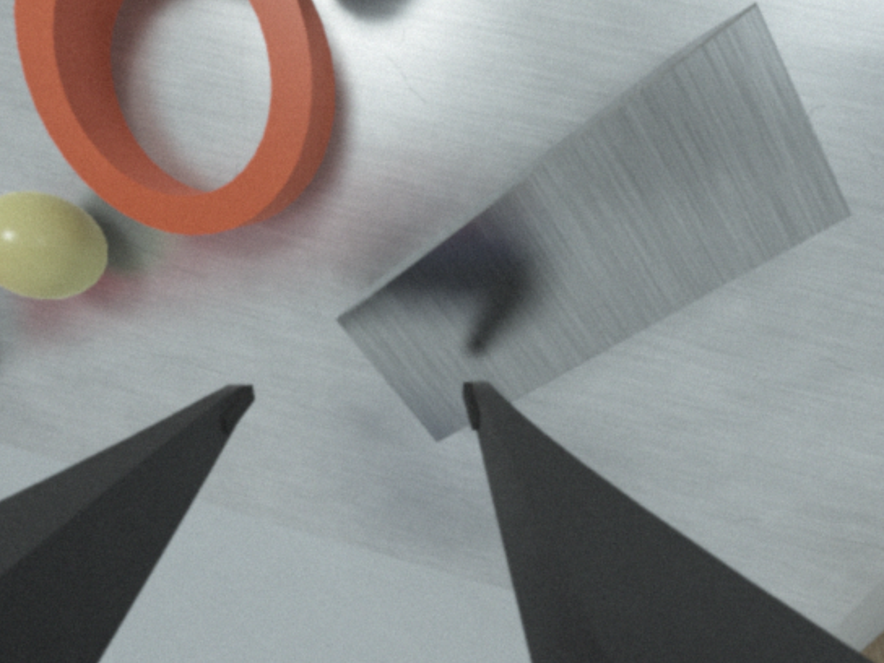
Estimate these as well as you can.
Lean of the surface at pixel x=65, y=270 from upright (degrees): 26°
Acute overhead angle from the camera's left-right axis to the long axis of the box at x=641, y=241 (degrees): 36°
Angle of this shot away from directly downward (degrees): 21°
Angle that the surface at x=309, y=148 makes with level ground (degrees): 89°
